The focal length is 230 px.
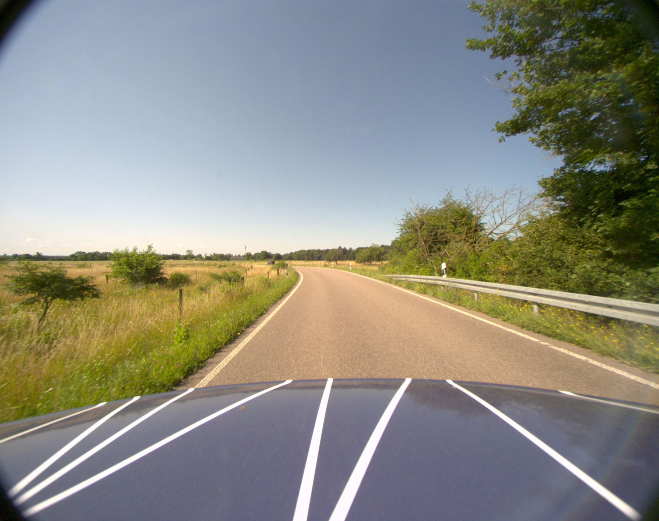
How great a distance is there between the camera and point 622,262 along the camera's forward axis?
17.4 ft

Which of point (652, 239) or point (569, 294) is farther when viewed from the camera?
point (569, 294)

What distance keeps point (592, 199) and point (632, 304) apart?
8.04ft

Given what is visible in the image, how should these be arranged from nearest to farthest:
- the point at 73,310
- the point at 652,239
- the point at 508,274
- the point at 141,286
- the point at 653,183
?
the point at 652,239 → the point at 653,183 → the point at 508,274 → the point at 73,310 → the point at 141,286

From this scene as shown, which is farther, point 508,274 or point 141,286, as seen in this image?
point 141,286

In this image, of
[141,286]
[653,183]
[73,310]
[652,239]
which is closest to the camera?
[652,239]

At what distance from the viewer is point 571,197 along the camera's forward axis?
20.6ft

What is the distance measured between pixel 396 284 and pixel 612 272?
811 centimetres

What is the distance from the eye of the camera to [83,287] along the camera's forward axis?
25.5 ft

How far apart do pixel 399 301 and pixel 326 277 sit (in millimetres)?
12494

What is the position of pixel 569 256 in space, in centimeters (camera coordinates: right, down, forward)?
(670, -19, 650)

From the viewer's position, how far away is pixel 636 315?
485 cm

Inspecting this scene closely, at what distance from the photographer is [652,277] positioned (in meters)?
4.76

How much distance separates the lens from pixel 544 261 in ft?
22.3

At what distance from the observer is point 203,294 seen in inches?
633

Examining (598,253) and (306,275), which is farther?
(306,275)

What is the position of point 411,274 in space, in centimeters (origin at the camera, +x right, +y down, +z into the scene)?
(595, 83, 1702)

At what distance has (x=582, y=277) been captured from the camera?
5279mm

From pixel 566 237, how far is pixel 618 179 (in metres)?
1.94

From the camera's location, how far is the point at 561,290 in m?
6.56

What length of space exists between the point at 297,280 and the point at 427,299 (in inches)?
444

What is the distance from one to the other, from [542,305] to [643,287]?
1990 millimetres

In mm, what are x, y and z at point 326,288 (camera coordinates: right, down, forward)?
(-235, 1487, 13420)
